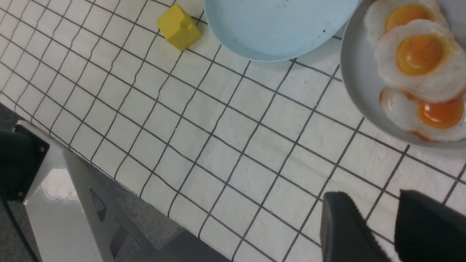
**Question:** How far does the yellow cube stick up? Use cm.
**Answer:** 3.3

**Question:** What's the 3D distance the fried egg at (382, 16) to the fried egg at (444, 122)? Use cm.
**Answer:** 12.0

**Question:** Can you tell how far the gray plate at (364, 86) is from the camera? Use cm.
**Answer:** 33.5

